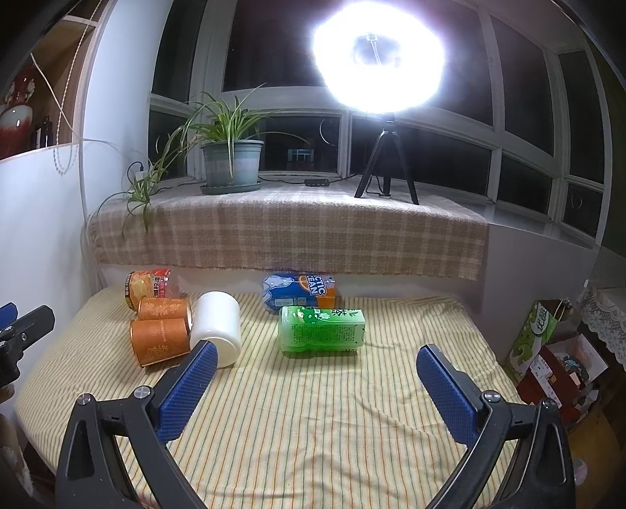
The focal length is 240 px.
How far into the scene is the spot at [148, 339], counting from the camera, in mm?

260 mm

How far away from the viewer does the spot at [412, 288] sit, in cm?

48.7 cm

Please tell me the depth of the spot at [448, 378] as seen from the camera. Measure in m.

0.074 m

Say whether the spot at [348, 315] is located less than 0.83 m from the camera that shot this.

Yes

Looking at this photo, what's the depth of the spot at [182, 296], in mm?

460 mm

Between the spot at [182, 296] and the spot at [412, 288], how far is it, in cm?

49.4 cm

